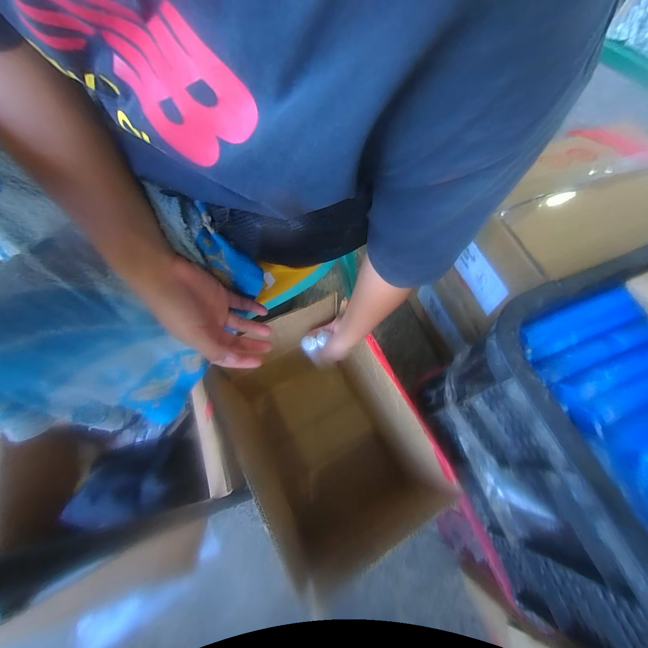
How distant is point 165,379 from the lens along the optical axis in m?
0.421

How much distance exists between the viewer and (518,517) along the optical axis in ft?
0.981

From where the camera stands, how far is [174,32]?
0.531 ft

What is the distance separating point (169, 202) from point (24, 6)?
14.1cm

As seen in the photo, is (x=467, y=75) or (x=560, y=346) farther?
(x=560, y=346)

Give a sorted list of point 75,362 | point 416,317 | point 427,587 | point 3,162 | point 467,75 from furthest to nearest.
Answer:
point 416,317
point 427,587
point 3,162
point 75,362
point 467,75

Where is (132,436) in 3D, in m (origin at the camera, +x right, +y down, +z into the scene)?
(-0.451, 0.266, 0.728)

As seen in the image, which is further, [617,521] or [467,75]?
[617,521]

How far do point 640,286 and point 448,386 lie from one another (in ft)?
0.692

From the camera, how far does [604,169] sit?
50.7cm

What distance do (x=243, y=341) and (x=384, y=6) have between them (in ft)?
1.035

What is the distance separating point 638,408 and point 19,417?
0.623 meters

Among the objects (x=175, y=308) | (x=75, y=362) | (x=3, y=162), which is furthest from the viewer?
(x=3, y=162)

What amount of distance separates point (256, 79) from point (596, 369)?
1.170 ft

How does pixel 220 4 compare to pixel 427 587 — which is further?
pixel 427 587

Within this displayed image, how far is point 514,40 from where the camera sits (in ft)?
0.358

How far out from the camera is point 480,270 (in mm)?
559

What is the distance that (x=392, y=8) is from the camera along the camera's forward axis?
0.356 ft

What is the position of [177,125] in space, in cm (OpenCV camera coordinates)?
(-9.7, -13.2, 20.3)

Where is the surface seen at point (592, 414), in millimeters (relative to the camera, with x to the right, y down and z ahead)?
(234, 79, 264)

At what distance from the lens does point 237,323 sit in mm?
365

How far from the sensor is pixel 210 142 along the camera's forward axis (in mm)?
199

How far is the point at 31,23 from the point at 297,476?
0.775m
